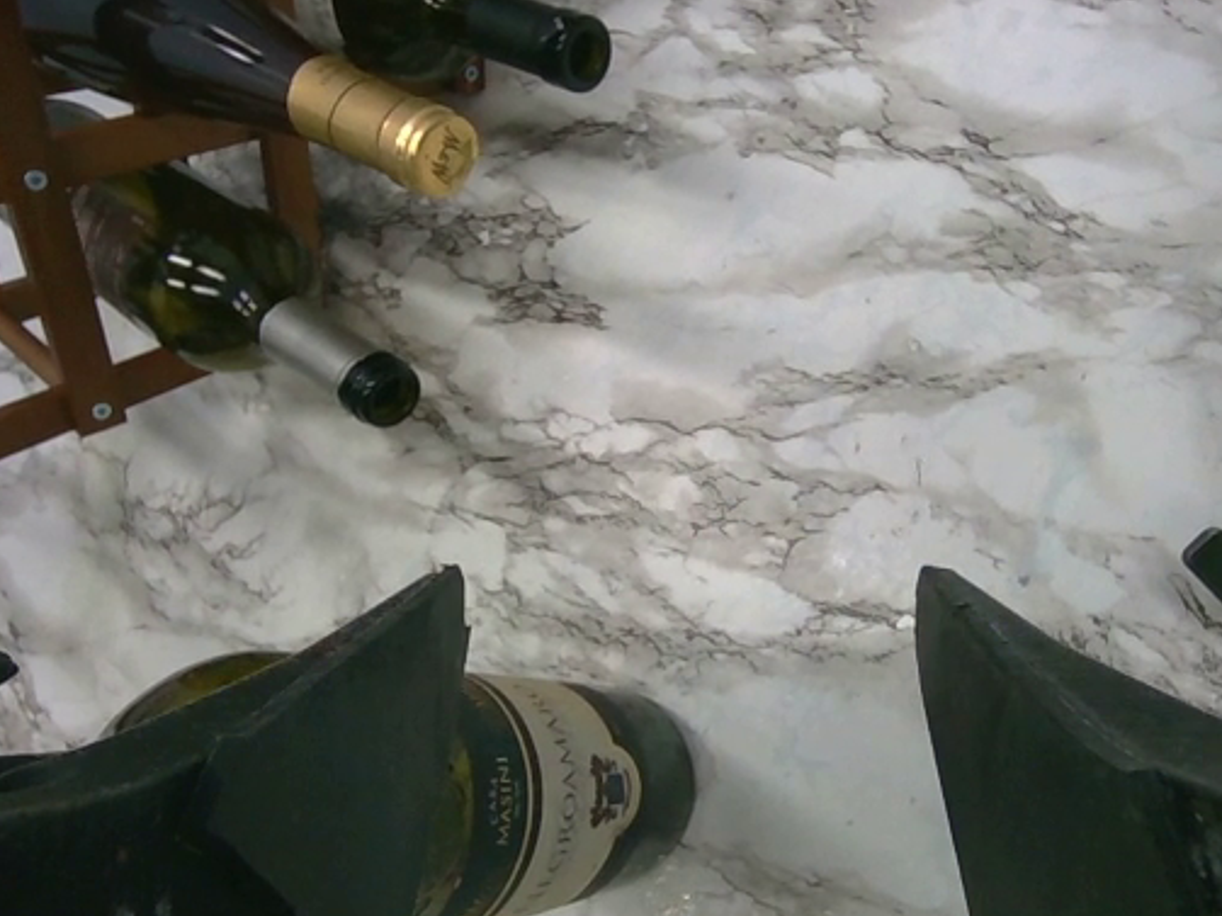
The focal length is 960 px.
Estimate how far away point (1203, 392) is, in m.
0.34
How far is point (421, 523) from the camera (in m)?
0.44
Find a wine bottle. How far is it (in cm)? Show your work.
Pixel: (195, 266)
Edges: (208, 368), (283, 223)
Apparent size = √((283 - 208)² + (368 - 223)²) = 163 px
Physical size ≈ 7.0 cm
Distance from the camera = focal length × physical size / apparent size = 960 × 7.0 / 163 = 41.2 cm
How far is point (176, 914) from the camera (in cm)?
7.2
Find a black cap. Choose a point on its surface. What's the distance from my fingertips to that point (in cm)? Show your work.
Where the fingertips would meet: at (686, 593), depth ≈ 14.9 cm
Black cap: at (380, 389), depth ≈ 36.0 cm
Forward = object depth - fingertip depth = 36.0 - 14.9 = 21.1 cm
Right of the fingertips ≈ -12.5 cm
Down from the fingertips ≈ -4.9 cm
Straight-line distance = √(forward² + right² + down²) = √(21.1² + (-12.5)² + (-4.9)²) = 25.0 cm
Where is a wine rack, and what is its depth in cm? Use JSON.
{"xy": [1, 156], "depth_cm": 34.6}
